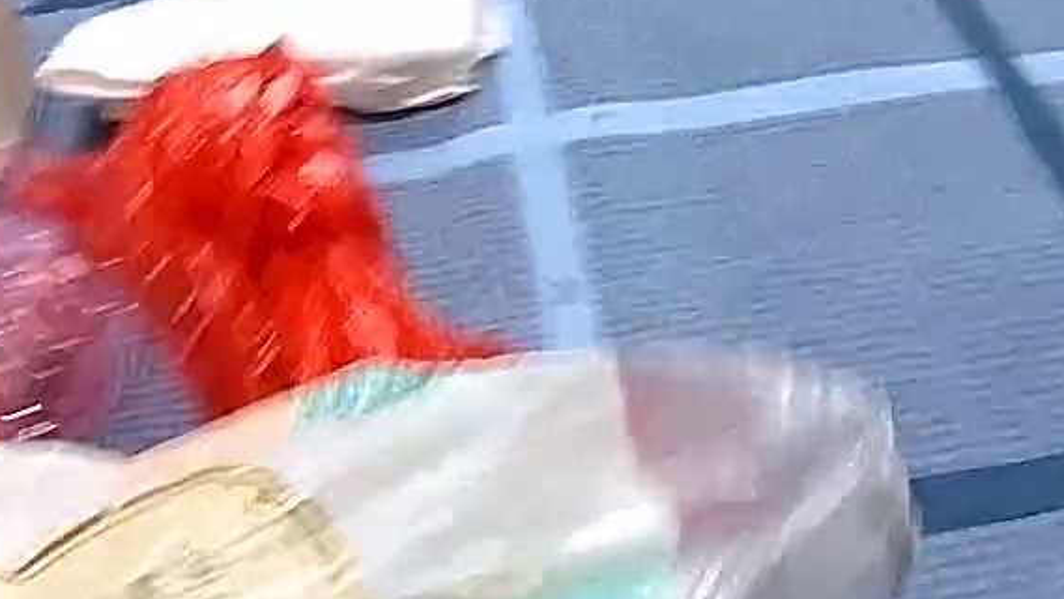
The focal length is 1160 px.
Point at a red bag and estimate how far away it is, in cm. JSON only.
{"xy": [227, 199], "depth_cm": 19.1}
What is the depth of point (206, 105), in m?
0.20
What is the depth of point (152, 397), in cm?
21.3
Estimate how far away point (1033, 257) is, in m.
0.20
